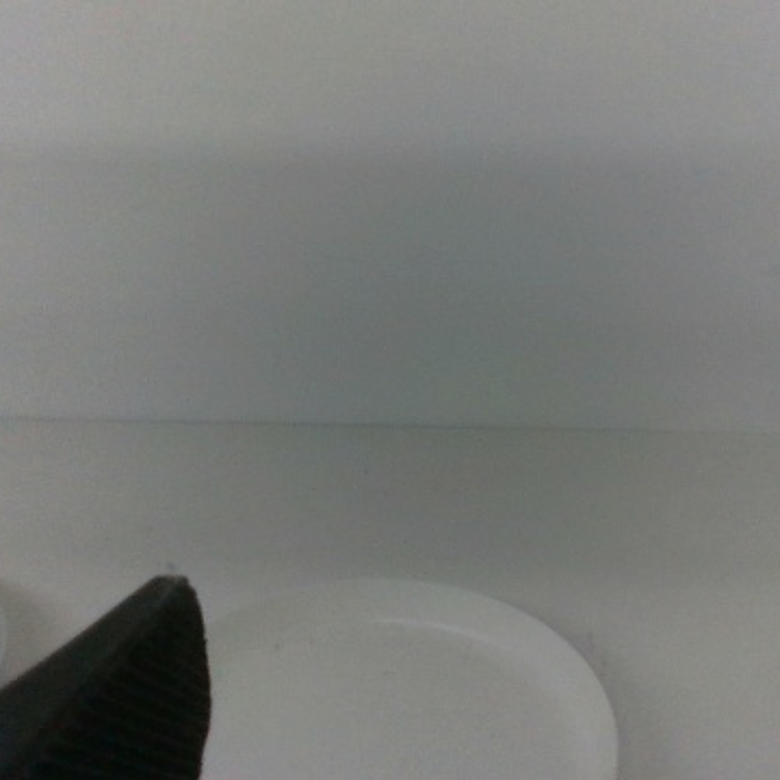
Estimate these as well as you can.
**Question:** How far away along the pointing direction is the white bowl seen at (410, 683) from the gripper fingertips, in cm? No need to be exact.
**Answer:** 25 cm

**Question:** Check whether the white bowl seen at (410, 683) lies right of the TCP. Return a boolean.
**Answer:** False

